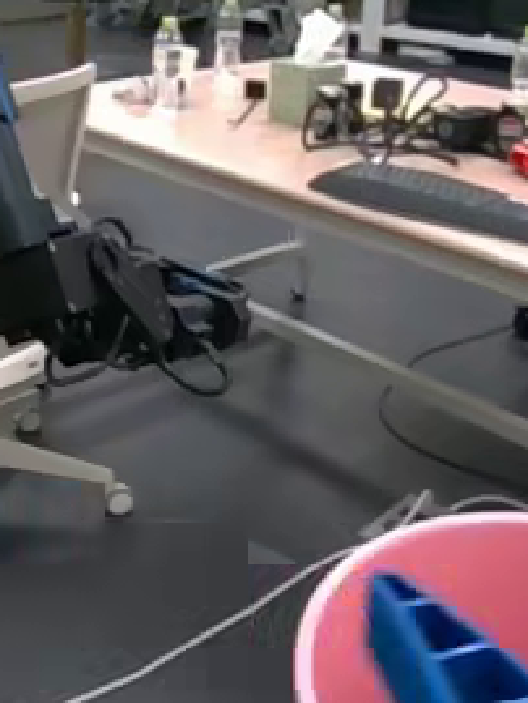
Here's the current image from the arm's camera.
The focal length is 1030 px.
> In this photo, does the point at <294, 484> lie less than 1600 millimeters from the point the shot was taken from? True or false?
false
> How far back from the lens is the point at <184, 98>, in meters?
approximately 2.343 meters
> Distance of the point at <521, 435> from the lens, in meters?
approximately 2.487 meters
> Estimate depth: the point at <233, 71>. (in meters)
approximately 2.662 meters
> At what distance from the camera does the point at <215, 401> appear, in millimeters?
approximately 2720 millimeters
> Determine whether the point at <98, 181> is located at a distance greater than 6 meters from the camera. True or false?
false
